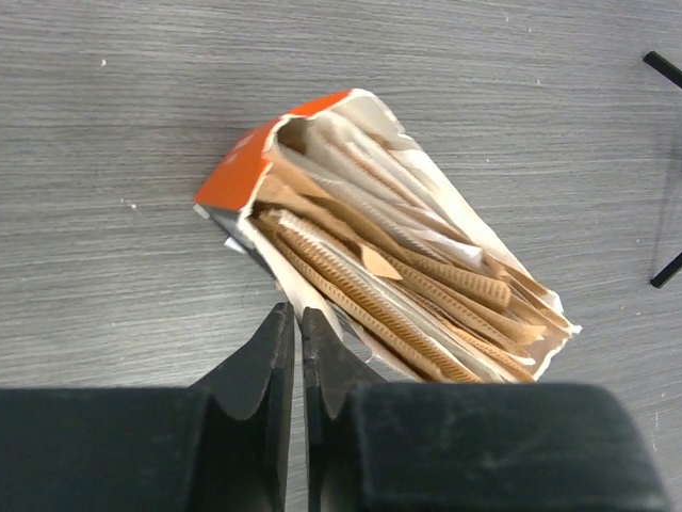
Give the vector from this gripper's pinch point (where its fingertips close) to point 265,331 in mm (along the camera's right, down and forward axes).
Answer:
(-4, 0, -33)

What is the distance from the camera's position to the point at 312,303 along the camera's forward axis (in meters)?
0.140

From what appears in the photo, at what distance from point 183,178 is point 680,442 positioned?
51.5 cm

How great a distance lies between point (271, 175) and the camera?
0.141 m

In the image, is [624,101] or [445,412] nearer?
[445,412]

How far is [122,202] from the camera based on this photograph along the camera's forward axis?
0.233 meters

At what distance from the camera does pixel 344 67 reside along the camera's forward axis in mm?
277

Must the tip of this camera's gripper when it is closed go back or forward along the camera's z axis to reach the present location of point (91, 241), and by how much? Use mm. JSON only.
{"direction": "forward", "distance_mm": 80}

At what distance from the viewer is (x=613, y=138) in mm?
378

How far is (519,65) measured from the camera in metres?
0.331

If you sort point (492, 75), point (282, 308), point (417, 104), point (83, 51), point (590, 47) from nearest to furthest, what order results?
point (282, 308), point (83, 51), point (417, 104), point (492, 75), point (590, 47)

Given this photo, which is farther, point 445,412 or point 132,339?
point 132,339

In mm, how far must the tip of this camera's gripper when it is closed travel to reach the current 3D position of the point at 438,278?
49

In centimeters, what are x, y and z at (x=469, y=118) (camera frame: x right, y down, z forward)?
(8.6, -9.2, 31.9)

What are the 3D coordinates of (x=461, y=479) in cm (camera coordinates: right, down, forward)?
(0.8, 1.5, 3.1)

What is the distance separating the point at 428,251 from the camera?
154 millimetres

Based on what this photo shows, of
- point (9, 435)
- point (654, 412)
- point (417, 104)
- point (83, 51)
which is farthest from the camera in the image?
point (654, 412)

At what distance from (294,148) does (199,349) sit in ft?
0.517

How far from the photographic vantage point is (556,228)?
0.364m

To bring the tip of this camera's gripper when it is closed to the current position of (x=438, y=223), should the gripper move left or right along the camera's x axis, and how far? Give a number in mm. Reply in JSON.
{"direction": "right", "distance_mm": 46}

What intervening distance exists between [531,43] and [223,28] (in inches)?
8.55

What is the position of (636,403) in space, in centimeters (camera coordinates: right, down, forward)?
(26.4, 13.2, 43.1)

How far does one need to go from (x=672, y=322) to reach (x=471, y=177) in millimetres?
264

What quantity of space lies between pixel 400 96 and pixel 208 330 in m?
0.186

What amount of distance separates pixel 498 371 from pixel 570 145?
0.268 metres

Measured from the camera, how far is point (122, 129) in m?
0.229
